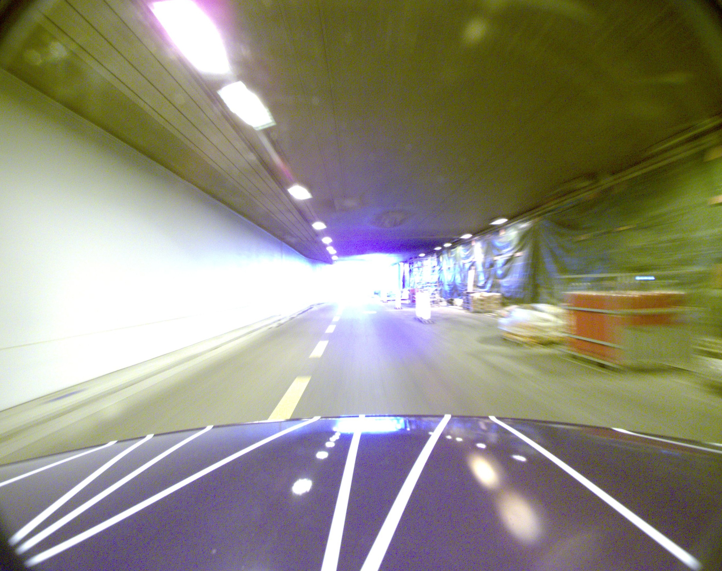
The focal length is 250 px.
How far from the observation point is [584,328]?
4.48 m

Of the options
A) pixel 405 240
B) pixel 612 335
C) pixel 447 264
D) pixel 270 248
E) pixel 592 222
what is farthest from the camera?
pixel 447 264

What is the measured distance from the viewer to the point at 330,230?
12283mm

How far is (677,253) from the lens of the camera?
18.9ft

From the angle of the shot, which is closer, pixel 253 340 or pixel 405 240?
pixel 253 340

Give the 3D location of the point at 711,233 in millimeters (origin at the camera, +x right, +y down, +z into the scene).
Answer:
(7138, -1127, 5189)

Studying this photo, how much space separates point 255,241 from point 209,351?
19.4ft

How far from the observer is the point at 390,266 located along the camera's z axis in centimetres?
4837

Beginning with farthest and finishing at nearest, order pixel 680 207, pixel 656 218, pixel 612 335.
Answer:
pixel 656 218 > pixel 680 207 > pixel 612 335

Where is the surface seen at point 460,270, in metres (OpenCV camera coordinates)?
(6.73, -1.26, 17.45)

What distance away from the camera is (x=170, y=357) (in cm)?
598

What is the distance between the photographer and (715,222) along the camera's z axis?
5.12 m

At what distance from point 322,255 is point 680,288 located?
19.6 metres

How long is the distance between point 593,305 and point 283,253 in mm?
14523

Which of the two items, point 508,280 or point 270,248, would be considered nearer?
point 508,280

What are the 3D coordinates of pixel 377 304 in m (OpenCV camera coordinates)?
(1.28, 1.37, 21.27)

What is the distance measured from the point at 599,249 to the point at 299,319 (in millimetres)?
12277

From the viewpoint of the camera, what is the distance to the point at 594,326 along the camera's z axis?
168 inches

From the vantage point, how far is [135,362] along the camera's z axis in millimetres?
5051

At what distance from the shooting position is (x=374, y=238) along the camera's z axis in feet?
48.4

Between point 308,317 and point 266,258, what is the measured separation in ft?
13.0

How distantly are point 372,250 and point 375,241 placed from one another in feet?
13.7

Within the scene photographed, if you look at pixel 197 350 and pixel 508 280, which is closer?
pixel 197 350
